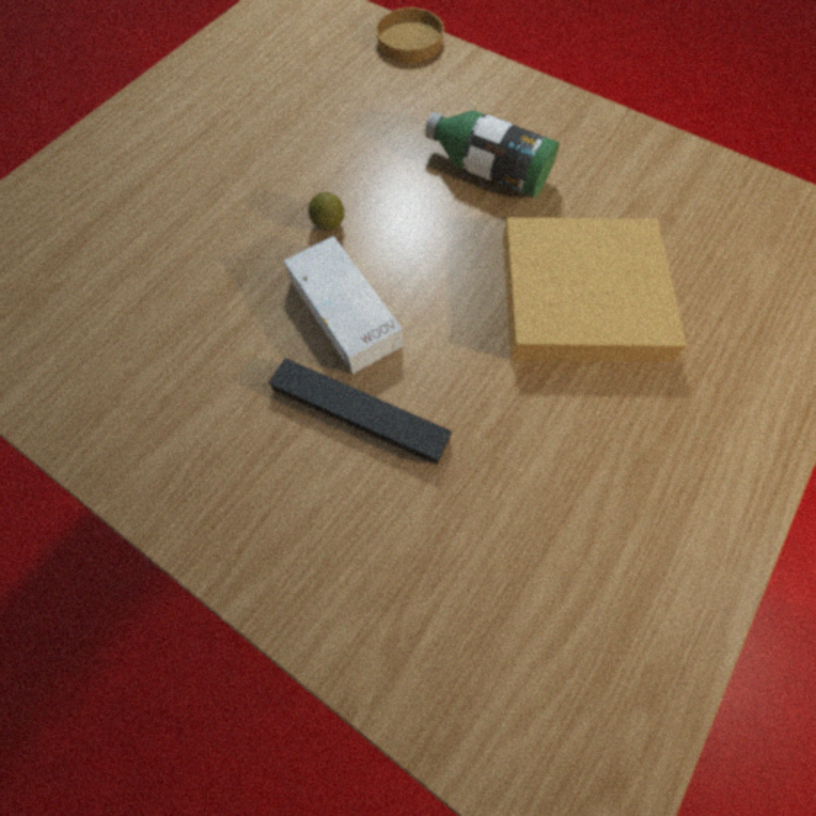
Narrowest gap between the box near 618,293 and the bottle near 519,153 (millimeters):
46 mm
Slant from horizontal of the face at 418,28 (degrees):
2°
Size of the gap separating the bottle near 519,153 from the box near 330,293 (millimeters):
186 mm
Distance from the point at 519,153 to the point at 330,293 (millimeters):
275 mm
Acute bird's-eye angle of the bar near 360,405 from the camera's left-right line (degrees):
26°
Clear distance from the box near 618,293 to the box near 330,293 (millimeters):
115 mm
